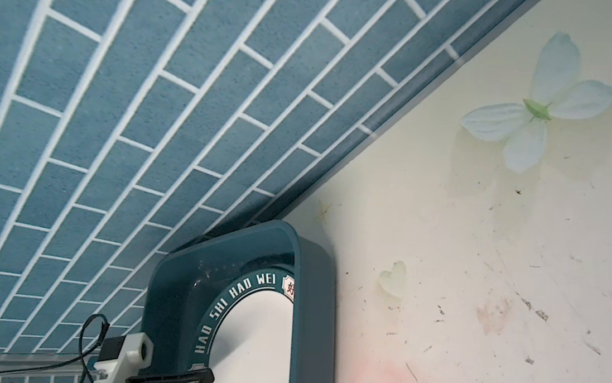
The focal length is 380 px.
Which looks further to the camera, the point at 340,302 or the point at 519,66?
the point at 340,302

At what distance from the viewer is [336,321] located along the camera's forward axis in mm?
398

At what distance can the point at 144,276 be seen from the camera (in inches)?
24.74

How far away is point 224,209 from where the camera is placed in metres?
0.533

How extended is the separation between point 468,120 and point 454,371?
21.1cm

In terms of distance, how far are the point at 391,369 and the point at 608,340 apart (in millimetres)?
174

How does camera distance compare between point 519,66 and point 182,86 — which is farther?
point 182,86

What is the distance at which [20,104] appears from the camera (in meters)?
0.363

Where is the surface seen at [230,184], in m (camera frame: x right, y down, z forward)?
(-0.092, -0.006, 0.494)

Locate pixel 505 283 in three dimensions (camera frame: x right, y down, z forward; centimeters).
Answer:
(16.0, 6.8, 28.1)

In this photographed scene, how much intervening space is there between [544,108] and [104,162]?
43.4cm

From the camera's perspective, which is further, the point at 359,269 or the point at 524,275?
the point at 359,269

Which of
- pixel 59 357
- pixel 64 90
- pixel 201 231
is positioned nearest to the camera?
pixel 64 90

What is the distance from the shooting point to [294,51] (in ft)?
1.198

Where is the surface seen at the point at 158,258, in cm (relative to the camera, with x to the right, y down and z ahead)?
(-22.0, 9.8, 59.7)

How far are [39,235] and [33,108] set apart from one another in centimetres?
20.6

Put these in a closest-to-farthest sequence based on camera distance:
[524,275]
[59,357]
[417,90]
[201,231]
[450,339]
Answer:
[524,275], [450,339], [417,90], [201,231], [59,357]

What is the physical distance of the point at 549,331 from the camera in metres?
0.248

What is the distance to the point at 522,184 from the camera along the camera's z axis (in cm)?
29.3

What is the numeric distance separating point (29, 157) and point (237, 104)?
0.212 meters

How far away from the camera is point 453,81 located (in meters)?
0.371

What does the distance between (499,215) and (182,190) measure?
36.4 cm

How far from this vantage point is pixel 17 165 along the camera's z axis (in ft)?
1.365
